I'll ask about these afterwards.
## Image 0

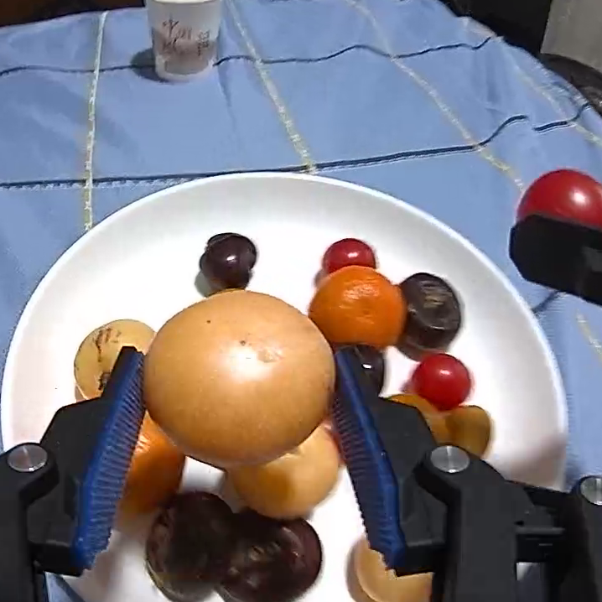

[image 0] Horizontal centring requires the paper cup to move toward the right.
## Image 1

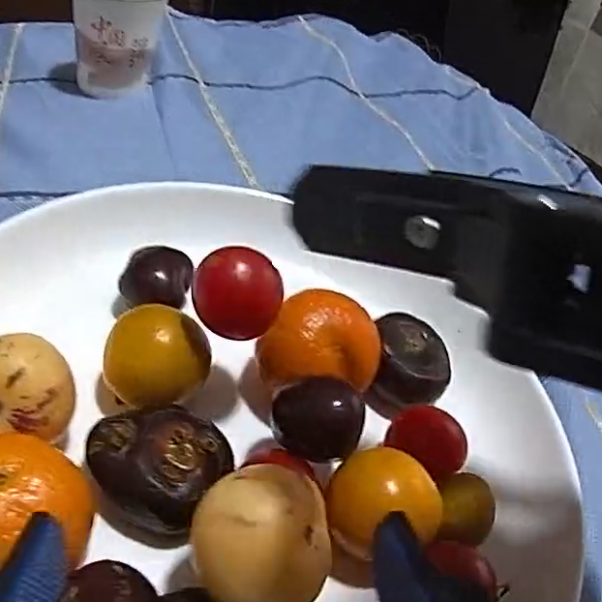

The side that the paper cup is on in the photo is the left.
